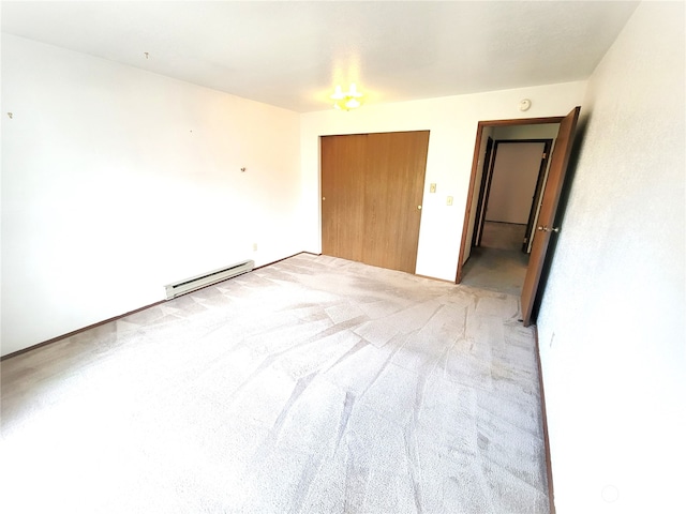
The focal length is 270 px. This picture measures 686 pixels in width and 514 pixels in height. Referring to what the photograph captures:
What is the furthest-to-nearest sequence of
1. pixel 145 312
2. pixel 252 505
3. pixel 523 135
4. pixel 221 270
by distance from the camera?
pixel 523 135 > pixel 221 270 > pixel 145 312 > pixel 252 505

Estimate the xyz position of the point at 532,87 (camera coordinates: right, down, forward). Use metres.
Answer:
(1.84, -1.65, 2.63)

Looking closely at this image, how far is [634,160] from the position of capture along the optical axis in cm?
111

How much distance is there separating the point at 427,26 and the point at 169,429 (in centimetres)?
271

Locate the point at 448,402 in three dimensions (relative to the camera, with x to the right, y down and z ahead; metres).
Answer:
(0.65, 0.89, 1.67)

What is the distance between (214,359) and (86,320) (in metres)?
1.34

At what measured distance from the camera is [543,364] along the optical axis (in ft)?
6.19

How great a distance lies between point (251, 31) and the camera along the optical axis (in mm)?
1688

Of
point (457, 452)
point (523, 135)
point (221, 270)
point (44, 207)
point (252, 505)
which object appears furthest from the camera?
point (523, 135)

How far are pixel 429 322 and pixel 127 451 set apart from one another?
7.42 ft

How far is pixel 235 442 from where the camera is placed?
1.41 meters

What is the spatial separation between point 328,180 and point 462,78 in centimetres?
224

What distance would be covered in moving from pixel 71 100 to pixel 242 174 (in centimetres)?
160

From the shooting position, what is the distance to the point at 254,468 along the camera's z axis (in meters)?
1.29

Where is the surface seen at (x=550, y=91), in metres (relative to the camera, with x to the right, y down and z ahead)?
(1.97, -1.57, 2.57)

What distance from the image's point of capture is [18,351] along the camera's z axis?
6.69ft

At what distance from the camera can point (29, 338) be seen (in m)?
2.08

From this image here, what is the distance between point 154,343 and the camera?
2.20m

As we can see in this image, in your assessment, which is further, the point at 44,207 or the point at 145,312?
the point at 145,312

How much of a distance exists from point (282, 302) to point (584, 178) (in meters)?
2.76

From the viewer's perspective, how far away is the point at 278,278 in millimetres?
3553

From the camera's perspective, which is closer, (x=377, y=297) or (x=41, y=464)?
(x=41, y=464)

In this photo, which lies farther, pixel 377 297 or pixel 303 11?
pixel 377 297
